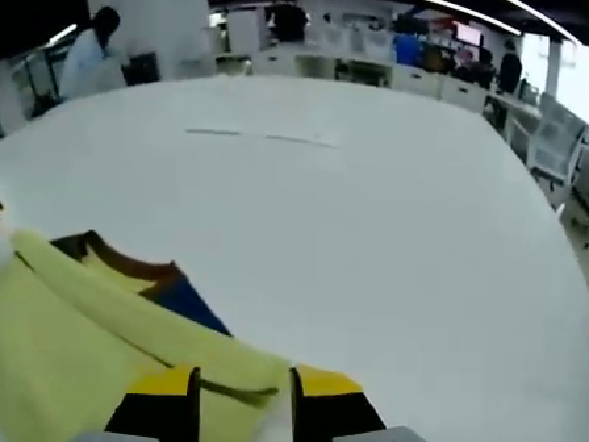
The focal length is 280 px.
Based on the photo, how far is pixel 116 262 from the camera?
0.744ft

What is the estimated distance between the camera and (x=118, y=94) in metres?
1.066

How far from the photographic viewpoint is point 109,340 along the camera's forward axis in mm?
160

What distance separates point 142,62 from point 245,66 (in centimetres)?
102.2

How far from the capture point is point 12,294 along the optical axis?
6.77 inches

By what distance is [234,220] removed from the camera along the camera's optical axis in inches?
11.21

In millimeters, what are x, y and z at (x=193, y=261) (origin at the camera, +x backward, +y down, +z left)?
(-237, 36, 90)

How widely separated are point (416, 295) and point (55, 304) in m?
0.321

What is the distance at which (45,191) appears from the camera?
1.160ft

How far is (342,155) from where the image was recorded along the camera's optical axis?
41.3 centimetres

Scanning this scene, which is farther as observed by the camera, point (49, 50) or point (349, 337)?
point (49, 50)

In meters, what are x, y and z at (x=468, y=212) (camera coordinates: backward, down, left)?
(-0.315, -0.017, -0.230)

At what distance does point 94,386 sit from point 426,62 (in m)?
2.484

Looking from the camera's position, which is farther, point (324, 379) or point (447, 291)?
point (447, 291)

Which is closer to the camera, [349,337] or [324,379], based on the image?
[324,379]

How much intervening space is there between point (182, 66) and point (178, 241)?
2.977 meters

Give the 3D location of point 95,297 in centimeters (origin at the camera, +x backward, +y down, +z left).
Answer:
(-18.7, 6.4, 16.9)

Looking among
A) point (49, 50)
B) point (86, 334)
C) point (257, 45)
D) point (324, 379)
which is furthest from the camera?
point (49, 50)

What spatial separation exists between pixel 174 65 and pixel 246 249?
297.0cm

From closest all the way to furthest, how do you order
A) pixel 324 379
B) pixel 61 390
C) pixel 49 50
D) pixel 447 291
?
1. pixel 324 379
2. pixel 61 390
3. pixel 447 291
4. pixel 49 50

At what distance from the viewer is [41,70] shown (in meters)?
3.323

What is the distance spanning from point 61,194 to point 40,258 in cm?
19.2

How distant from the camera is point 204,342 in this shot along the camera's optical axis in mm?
163
